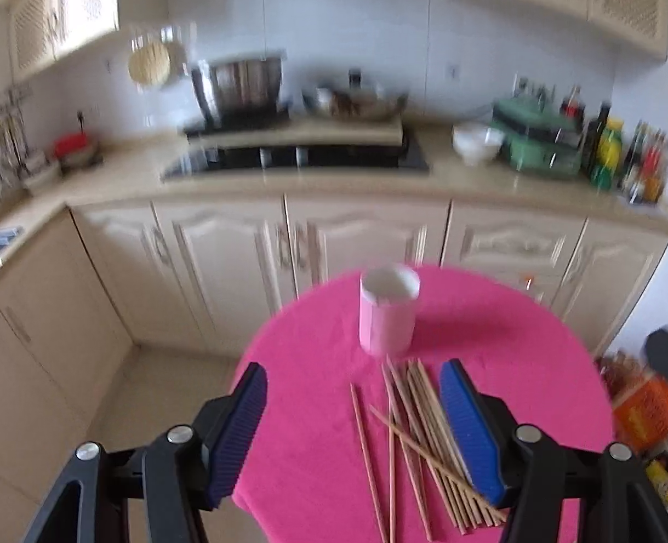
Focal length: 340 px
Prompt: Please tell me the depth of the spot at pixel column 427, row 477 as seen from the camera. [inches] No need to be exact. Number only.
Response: 13

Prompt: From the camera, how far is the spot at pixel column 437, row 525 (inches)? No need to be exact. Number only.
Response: 11

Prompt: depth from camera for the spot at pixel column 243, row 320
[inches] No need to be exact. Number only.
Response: 44

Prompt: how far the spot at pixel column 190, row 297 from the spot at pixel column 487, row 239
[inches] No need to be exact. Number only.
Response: 37

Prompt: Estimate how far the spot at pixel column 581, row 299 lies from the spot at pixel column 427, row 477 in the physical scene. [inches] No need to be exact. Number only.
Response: 37

